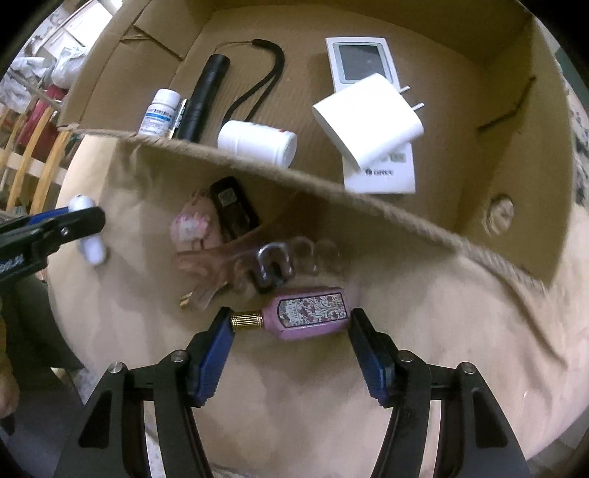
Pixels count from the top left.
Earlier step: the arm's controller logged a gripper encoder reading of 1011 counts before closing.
Q: Depth to the pink perfume bottle near <309, 313>, please. Report lengths in centimeters. A rough figure will do. Number only.
A: 11
Q: Work out whether the white charger near <368, 118> or the surface at <268, 179> is the more distant one.
A: surface at <268, 179>
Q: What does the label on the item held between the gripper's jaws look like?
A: It has a dark, ornate pattern with pale, lacy detailing.
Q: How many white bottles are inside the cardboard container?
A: There are two white bottles inside it.
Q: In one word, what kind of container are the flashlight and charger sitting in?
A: Box
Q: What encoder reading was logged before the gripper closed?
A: 1011 counts
